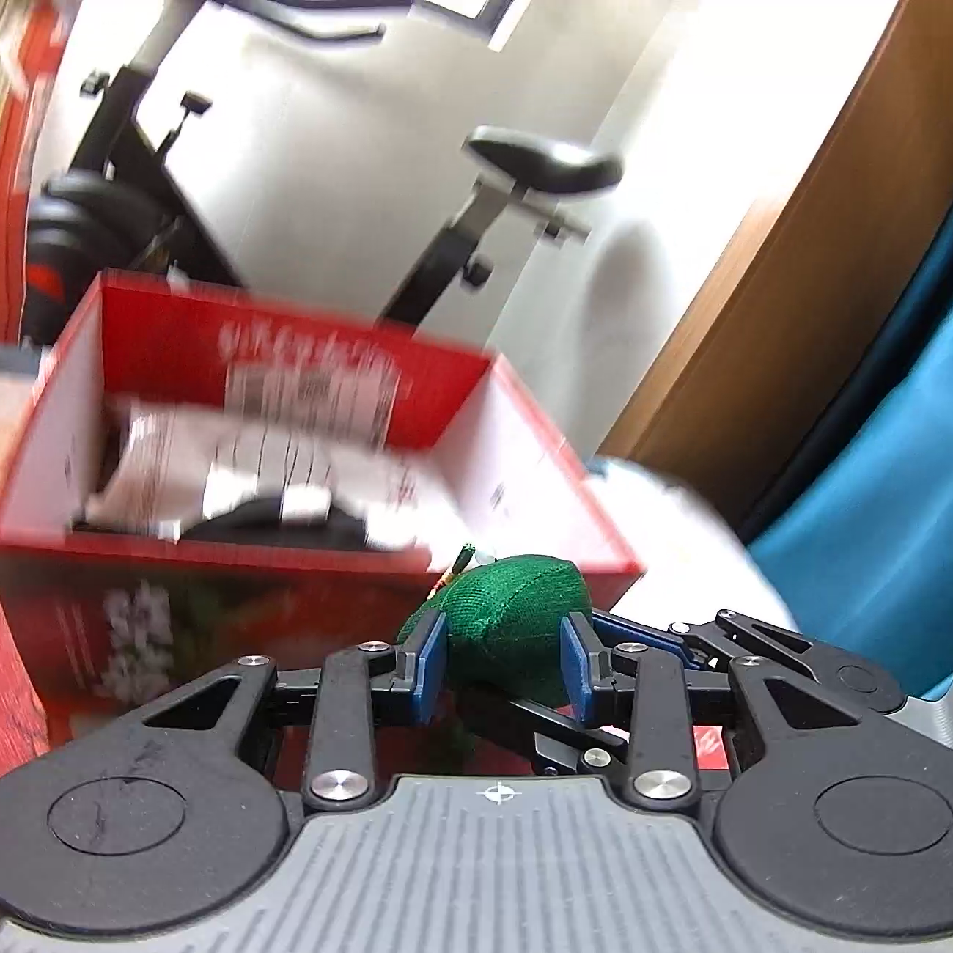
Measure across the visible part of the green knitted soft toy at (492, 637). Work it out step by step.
Physical size: about 3.6 cm
Opposite edges: (482, 685), (509, 558)
Apparent size = sqrt((509 - 482)^2 + (685 - 558)^2) = 130 px
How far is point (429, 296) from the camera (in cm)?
82.1
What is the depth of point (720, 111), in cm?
63.8
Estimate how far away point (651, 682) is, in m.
0.085
